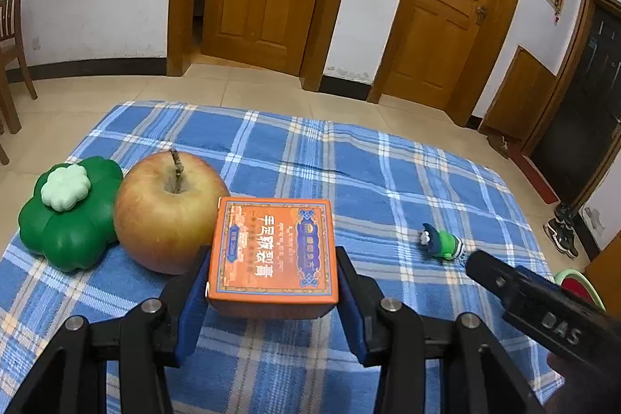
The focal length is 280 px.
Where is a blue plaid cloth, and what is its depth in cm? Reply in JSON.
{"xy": [368, 177], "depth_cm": 25.4}
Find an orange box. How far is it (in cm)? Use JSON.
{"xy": [274, 251], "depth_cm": 10.0}
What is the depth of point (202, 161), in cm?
15.6
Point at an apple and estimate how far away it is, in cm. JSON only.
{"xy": [168, 210], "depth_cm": 12.6}
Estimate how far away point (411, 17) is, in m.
1.506
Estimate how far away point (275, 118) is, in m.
0.294
